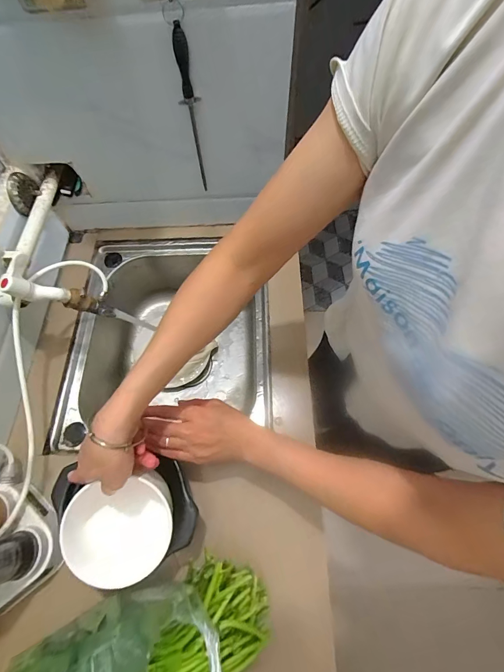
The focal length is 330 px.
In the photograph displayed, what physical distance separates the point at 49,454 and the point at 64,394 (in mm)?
101

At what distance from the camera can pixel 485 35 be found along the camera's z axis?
0.162m

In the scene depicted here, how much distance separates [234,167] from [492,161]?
0.496 m

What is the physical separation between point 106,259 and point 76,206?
120 mm

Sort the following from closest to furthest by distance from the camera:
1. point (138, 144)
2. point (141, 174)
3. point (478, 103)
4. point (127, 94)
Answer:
point (478, 103) → point (127, 94) → point (138, 144) → point (141, 174)

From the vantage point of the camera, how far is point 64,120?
1.561 ft

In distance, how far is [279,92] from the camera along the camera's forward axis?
493mm

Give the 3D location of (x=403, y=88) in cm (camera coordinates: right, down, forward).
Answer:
(9.0, -15.0, 19.2)

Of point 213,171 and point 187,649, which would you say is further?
point 213,171

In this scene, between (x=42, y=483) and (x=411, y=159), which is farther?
(x=42, y=483)

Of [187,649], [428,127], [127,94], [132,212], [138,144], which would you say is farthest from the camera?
[132,212]

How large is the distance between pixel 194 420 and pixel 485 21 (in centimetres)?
43.7

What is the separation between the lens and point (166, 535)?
16.97 inches

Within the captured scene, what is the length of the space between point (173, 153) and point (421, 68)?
1.504 feet

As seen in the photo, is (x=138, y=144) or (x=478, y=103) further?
(x=138, y=144)

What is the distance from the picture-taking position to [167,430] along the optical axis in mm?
442

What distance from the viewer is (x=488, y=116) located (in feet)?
0.566

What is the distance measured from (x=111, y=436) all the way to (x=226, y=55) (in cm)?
48.9

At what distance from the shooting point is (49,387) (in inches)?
23.18

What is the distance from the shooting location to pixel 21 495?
47.3 cm

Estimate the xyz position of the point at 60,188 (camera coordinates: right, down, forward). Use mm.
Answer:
(-374, -288, 603)

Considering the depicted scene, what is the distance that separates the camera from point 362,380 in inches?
18.56

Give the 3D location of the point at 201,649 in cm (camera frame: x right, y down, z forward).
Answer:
(-5.6, 32.3, 37.8)
